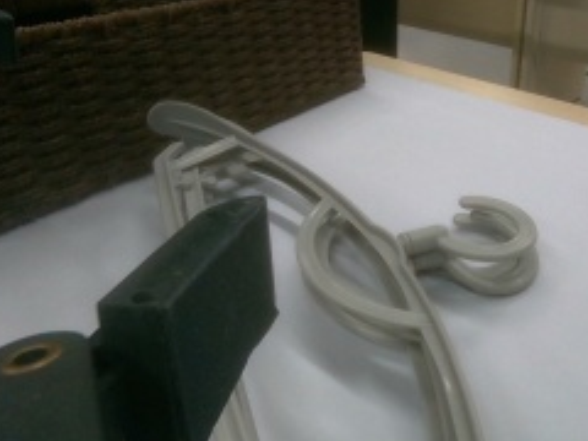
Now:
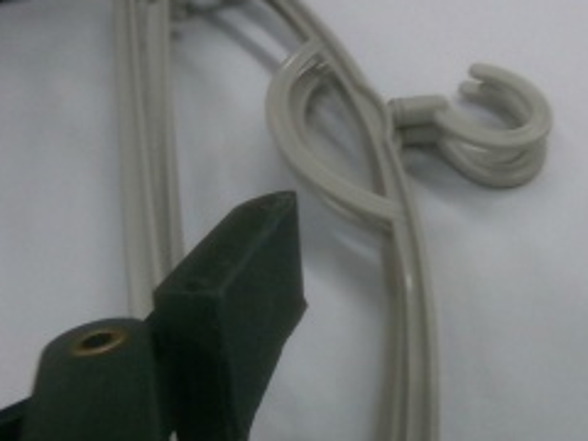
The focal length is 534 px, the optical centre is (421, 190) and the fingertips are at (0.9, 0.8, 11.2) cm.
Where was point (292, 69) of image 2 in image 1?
[313, 223]
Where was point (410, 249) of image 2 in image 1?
[440, 350]
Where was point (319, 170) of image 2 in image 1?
[346, 294]
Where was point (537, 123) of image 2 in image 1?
[525, 234]
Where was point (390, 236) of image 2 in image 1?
[420, 345]
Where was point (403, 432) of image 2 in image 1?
out of view
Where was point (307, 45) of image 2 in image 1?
[321, 203]
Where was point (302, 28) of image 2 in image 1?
[314, 191]
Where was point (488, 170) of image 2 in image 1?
[492, 281]
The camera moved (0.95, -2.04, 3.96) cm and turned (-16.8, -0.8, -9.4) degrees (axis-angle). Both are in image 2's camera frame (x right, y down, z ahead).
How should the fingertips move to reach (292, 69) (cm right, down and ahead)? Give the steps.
Same point in image 1: (313, 223)
Lens distortion: small
Without the rotation = (313, 223) rotated by (16.8, 0.8, 9.4) degrees = (327, 47)
Disparity in x = 327 - 292 = 35 px
Pixels from centre = 327 - 421 = -94 px
Depth = (focal length * move right - pixels from centre * move ahead) / disparity = (534 * 0.95 - (-94) * 3.96) / 35 = (507.3 - (-372.24)) / 35 = 879.54 / 35 = 25.1 cm
Right of the camera = (x - centre x) * depth / focal length = (292 - 421) * 25.1 / 534 = -6.1 cm
Down from the camera = (y - centre y) * depth / focal length = (69 - 190) * 25.1 / 534 = -5.7 cm
Offset = (right, down, depth) - fingertips = (-6.1, -5.7, 25.1) - (0.9, 0.8, 11.2) = (-7.0, -6.5, 13.9) cm
Is that point where the fingertips would close? no
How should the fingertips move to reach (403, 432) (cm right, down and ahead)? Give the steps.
Same point in image 1: out of view, so can't triangulate
Depth ~ 17.2 cm
Right of the camera = (x - centre x) * depth / focal length = (403 - 421) * 17.2 / 534 = -0.6 cm
Down from the camera = (y - centre y) * depth / focal length = (432 - 190) * 17.2 / 534 = 7.8 cm
Offset = (right, down, depth) - fingertips = (-0.6, 7.8, 17.2) - (0.9, 0.8, 11.2) = (-1.5, 7.0, 6.0) cm
Is that point where the fingertips would close? no
